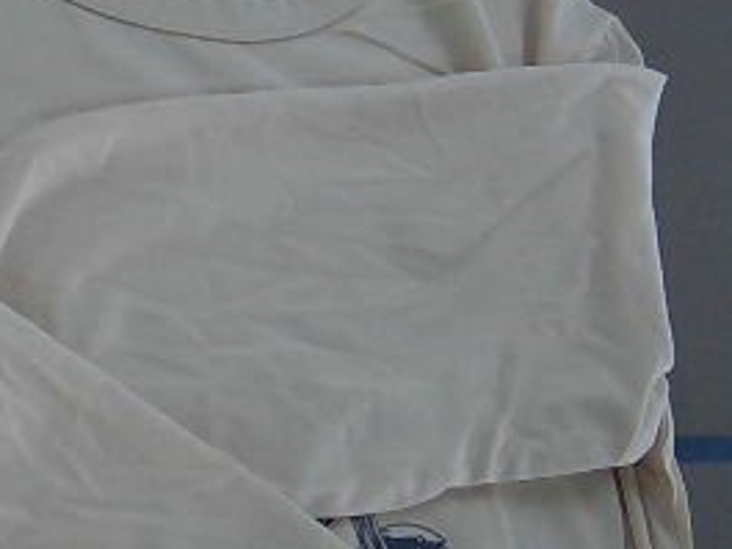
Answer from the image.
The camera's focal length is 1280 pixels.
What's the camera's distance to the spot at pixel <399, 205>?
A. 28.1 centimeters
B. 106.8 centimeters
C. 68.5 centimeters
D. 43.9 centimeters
D.
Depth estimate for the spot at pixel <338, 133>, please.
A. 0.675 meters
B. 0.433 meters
B.
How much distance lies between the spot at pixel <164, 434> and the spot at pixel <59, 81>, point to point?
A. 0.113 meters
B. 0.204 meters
A.
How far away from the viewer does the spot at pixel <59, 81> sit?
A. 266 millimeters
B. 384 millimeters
B.
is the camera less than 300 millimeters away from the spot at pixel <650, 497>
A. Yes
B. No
B.
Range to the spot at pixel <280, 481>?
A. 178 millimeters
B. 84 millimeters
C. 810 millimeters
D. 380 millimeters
D.
